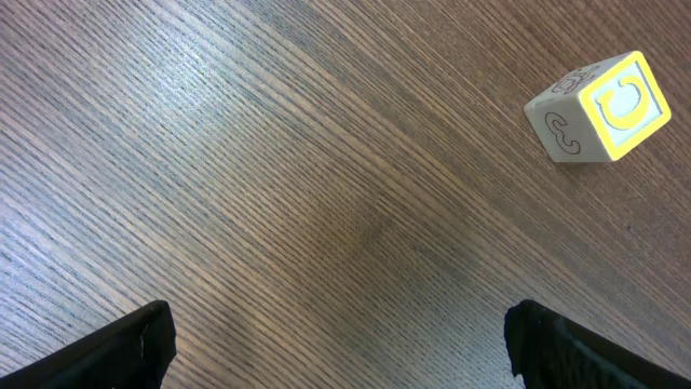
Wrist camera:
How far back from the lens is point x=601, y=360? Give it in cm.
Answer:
about 6.4 cm
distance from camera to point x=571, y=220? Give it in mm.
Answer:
about 161 mm
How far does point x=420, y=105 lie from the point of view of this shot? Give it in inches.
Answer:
about 5.8 in
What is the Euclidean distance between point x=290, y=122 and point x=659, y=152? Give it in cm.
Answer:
about 17.3 cm
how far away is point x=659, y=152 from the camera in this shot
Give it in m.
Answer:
about 0.165 m
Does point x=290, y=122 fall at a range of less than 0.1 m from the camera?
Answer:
no
